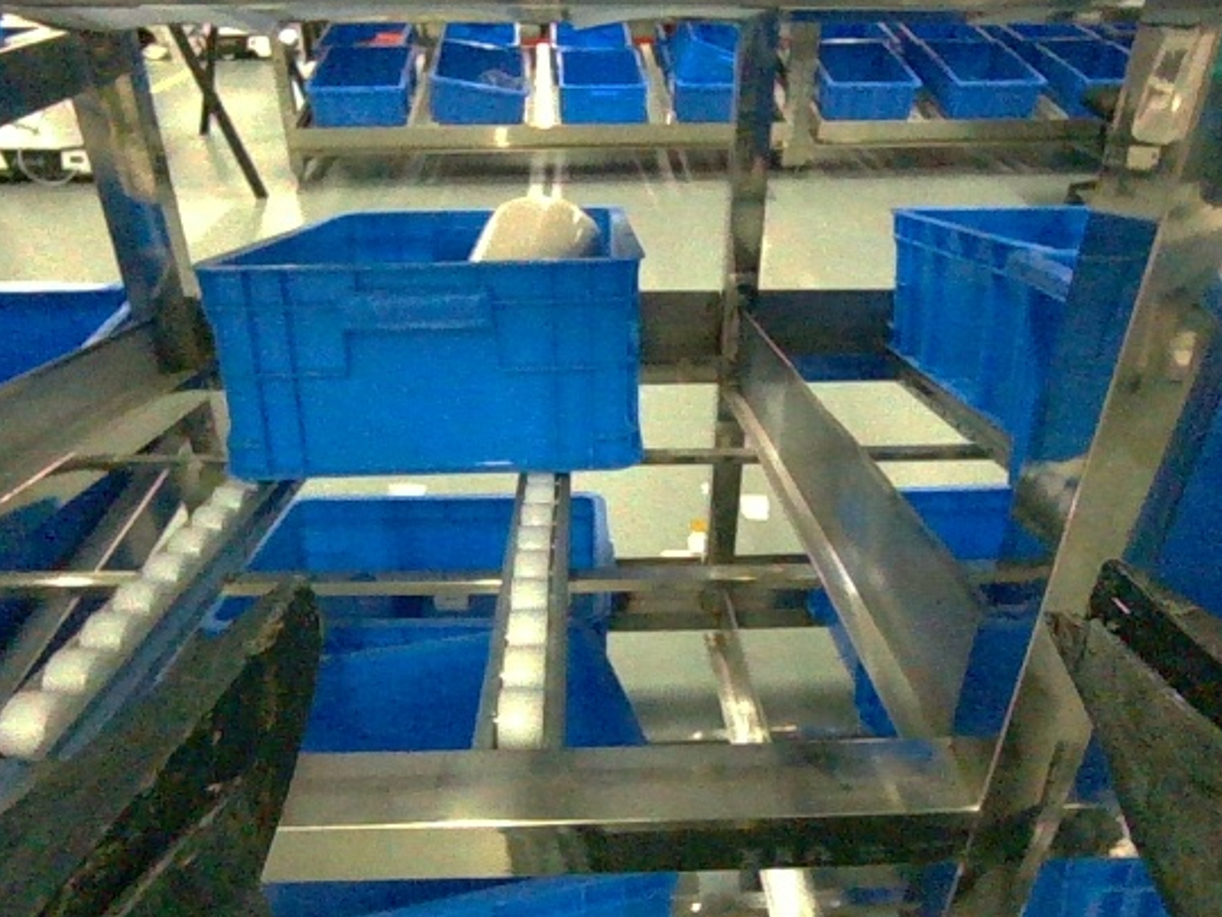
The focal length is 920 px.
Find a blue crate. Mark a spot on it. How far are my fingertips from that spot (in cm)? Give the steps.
Where the fingertips would meet: pixel (703, 617), depth ≈ 10.0 cm
Blue crate: pixel (517, 354), depth ≈ 66.0 cm
Ahead = object depth − fingertip depth = 66.0 − 10.0 = 56.0 cm
Right of the fingertips ≈ -8.5 cm
Down from the fingertips ≈ -6.3 cm
Total distance = √(ahead² + right² + down²) = √(56.0² + (-8.5)² + (-6.3)²) = 57.0 cm
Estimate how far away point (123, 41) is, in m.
0.871
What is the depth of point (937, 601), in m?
0.470
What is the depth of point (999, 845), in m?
0.392
